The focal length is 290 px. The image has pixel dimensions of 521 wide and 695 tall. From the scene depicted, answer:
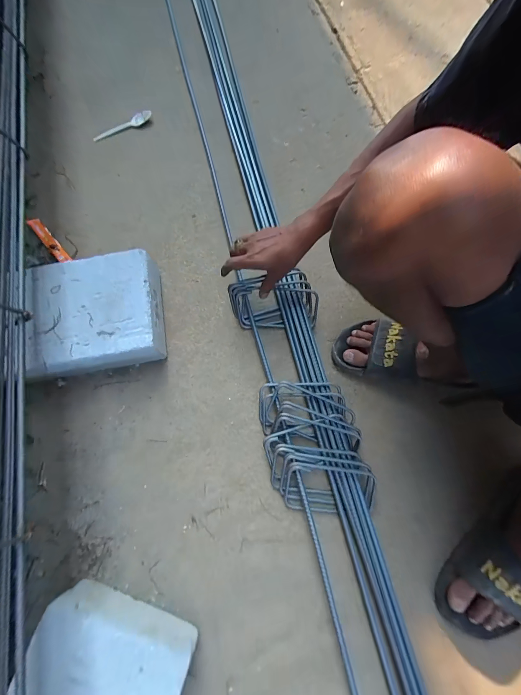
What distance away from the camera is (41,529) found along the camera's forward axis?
0.468 metres

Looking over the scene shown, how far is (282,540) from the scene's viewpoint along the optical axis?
0.459 metres

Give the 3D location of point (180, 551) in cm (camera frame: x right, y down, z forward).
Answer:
(-12.7, 32.2, 45.3)

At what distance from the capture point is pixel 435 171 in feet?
0.557

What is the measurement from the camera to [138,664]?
361 millimetres

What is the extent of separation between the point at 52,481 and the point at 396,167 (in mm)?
629

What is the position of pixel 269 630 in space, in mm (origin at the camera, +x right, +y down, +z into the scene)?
(14, 419, 427)

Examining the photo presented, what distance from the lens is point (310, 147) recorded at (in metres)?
0.696

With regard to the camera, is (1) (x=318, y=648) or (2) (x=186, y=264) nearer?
(1) (x=318, y=648)

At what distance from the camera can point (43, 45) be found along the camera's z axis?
0.786m

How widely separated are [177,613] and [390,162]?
1.994ft

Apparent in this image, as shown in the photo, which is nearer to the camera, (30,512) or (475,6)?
(30,512)

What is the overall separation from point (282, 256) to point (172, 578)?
0.527 m

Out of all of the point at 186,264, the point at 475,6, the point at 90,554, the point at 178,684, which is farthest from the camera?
the point at 475,6

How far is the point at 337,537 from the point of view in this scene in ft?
1.505

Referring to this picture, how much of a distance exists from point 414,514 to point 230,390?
0.360 metres

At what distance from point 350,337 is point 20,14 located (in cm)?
105.5

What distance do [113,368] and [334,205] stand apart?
466mm

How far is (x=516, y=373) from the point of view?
36.7 cm

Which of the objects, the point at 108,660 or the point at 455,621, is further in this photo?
the point at 455,621

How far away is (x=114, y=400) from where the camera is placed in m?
0.527

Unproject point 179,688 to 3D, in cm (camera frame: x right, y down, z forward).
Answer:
(-9.9, 41.7, 35.2)

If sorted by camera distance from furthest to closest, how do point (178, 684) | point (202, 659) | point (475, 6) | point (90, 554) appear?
point (475, 6) > point (90, 554) > point (202, 659) > point (178, 684)
